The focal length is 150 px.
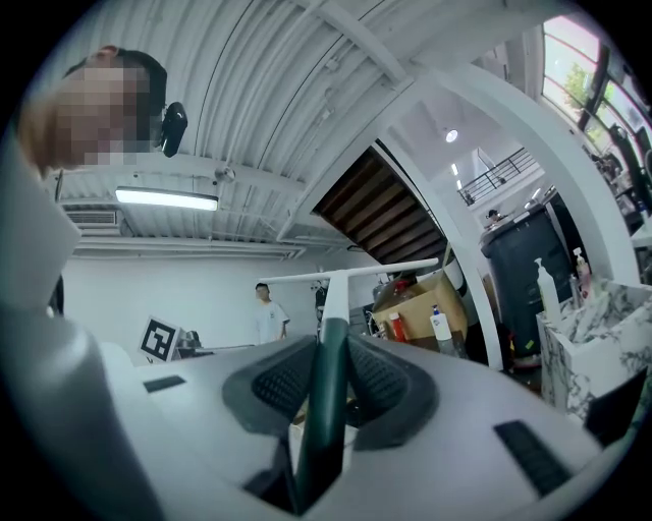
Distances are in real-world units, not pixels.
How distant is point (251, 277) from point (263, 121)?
7.879 feet

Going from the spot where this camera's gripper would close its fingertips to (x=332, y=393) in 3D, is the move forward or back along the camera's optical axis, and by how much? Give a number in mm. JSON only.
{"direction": "back", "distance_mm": 29}

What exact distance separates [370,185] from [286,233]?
1.54m

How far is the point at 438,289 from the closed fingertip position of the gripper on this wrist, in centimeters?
95.4

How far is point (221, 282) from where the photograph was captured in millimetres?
2261

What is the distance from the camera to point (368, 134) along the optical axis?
1295mm

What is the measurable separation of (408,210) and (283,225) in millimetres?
1993

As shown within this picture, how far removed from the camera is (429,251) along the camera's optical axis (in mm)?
2548

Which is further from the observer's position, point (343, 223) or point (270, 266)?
point (270, 266)

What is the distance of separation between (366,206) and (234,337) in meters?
2.90

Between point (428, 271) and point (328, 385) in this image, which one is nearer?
point (328, 385)

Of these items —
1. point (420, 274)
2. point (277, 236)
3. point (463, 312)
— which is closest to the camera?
point (463, 312)

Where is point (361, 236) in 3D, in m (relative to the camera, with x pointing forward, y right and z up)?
(2.655, 0.505, 0.381)

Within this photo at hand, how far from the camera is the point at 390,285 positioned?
122.5 centimetres

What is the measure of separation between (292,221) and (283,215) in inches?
11.78

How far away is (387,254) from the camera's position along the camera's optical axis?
292.3cm

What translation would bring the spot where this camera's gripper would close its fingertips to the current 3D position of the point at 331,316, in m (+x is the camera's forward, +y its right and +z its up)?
(0.010, 0.006, 0.006)

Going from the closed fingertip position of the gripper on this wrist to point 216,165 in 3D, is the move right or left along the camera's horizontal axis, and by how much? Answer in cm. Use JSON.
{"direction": "left", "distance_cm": 120.1}

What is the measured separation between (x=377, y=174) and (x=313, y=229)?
5.426ft

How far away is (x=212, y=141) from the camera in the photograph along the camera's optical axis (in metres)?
1.10

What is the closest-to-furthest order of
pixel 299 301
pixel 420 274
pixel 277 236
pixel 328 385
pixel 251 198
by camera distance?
pixel 328 385 < pixel 420 274 < pixel 251 198 < pixel 277 236 < pixel 299 301

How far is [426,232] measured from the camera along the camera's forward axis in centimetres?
228.0

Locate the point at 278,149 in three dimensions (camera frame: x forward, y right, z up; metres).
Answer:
(1.449, -0.601, 1.220)

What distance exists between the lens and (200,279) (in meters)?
2.05

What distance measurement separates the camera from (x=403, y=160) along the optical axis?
1.15 meters

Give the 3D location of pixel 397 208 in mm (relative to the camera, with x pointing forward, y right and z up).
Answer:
(2124, 972, 747)

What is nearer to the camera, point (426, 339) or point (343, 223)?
point (426, 339)
